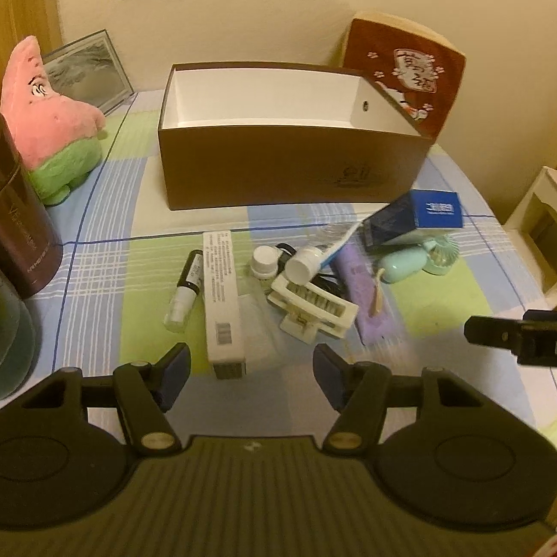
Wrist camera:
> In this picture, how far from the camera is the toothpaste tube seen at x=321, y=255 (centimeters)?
I'd say 30.6 centimeters.
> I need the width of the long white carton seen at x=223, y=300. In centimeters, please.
Just about 2.6 centimeters.
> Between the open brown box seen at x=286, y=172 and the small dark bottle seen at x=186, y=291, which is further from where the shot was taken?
The more distant is the open brown box.
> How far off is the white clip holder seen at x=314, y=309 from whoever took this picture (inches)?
Estimated at 11.5 inches.
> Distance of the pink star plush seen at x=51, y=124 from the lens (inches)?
12.3 inches, roughly.
